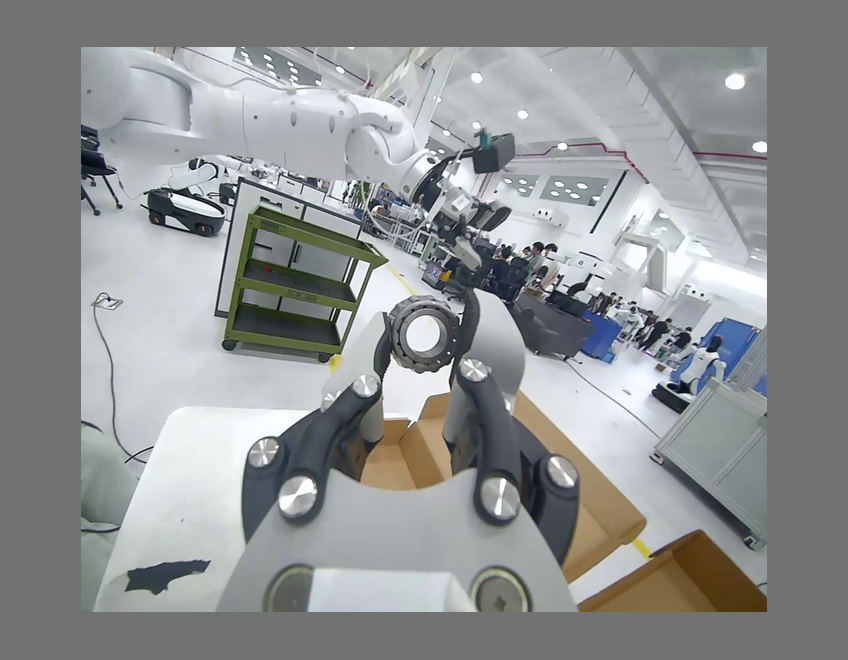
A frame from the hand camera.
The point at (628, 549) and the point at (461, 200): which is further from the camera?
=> That's the point at (628, 549).
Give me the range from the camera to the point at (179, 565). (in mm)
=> Estimated at 218 millimeters.
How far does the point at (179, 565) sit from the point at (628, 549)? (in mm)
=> My estimate is 1839 millimeters.
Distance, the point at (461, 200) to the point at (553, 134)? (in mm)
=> ~6519 millimeters
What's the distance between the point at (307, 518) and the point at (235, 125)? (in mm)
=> My estimate is 438 millimeters.
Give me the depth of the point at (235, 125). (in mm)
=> About 297 millimeters.
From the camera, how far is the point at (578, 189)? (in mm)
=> I'd estimate 5737 millimeters.
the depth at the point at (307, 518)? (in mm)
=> Its depth is about 55 millimeters.
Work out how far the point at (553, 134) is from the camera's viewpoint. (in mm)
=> Roughly 5094 millimeters.
